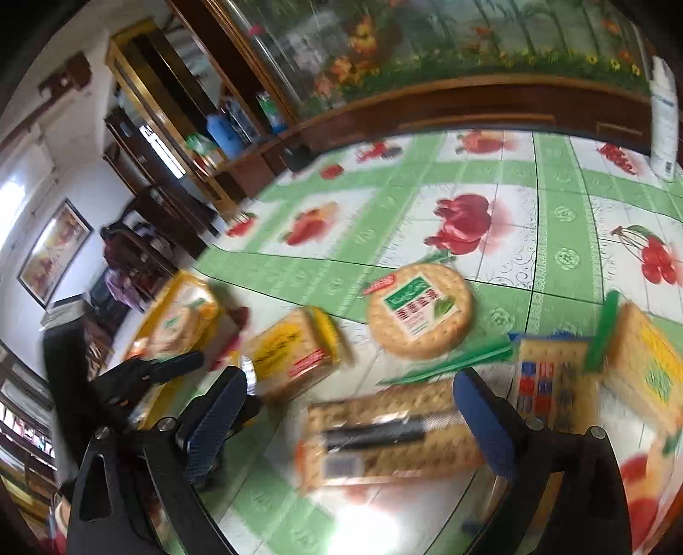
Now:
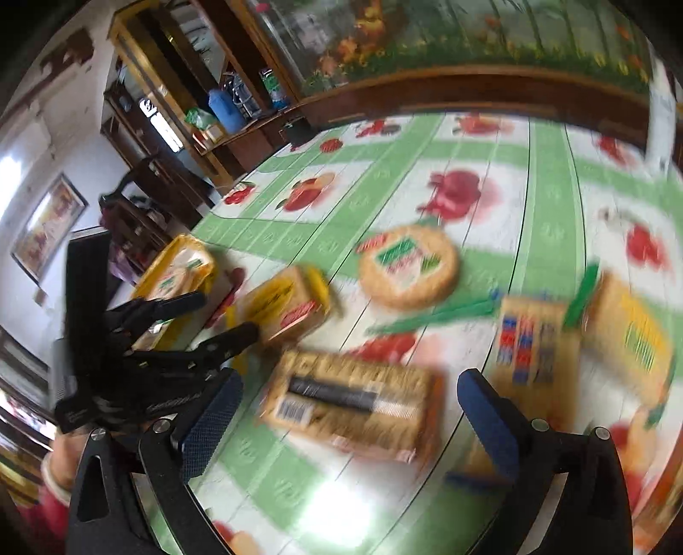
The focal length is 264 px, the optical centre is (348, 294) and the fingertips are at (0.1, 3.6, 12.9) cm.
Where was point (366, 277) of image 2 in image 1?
[376, 322]
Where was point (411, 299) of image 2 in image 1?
[424, 347]
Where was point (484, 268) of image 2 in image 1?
[499, 307]
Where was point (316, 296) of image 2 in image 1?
[324, 343]
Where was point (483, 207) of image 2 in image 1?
[494, 235]
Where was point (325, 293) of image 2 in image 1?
[334, 340]
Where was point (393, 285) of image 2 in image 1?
[405, 331]
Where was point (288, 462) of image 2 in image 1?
[304, 512]
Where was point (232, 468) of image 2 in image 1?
[245, 515]
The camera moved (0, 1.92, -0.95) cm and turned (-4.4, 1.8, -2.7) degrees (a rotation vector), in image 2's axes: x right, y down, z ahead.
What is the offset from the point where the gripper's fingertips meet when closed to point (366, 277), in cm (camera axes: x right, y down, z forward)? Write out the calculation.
Same point in image 1: (376, 322)
Lens distortion: small
With the camera's turn undone = (376, 322) rotated by (4.4, -1.8, 2.7) degrees = (367, 303)
Parallax in y = 303 − 277 = 26 px
Pixels from centre = 303 − 294 = 9 px
Depth = (focal length × move down − pixels from centre × move ahead) / parallax = (264 × 1.92 − 9 × (-0.95)) / 26 = (506.88 − (-8.55)) / 26 = 515.43 / 26 = 19.8 cm
Right of the camera = (x − centre x) × depth / focal length = (366 − 348) × 19.8 / 264 = 1.4 cm
Down from the camera = (y − centre y) × depth / focal length = (277 − 294) × 19.8 / 264 = -1.3 cm
From the fingertips = (right, down, depth) − fingertips = (1.4, -1.3, 19.8) − (0.1, 3.6, 12.9) = (1.3, -4.9, 6.9) cm
Between the fingers? no
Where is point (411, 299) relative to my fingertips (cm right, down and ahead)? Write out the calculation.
Same point in image 1: (424, 347)
Lens distortion: too large to triangulate
Depth ≈ 16.6 cm
Right of the camera = (x − centre x) × depth / focal length = (411 − 348) × 16.6 / 264 = 4.0 cm
Down from the camera = (y − centre y) × depth / focal length = (299 − 294) × 16.6 / 264 = 0.3 cm
From the fingertips = (right, down, depth) − fingertips = (4.0, 0.3, 16.6) − (0.1, 3.6, 12.9) = (3.9, -3.3, 3.7) cm
Between the fingers? no
